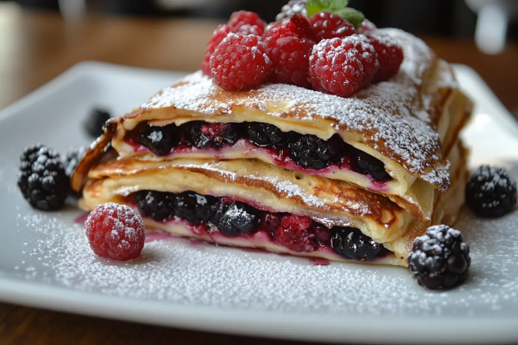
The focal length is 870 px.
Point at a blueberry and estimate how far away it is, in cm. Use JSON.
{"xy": [355, 244], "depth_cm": 27.8}
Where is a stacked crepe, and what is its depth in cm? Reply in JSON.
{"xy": [285, 181], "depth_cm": 28.3}
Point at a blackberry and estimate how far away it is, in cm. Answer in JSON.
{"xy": [43, 178], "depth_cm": 30.8}
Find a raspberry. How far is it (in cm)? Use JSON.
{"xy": [290, 51], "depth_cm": 28.3}
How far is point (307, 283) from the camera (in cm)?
26.2
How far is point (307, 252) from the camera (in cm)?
28.5
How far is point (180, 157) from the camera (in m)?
0.295
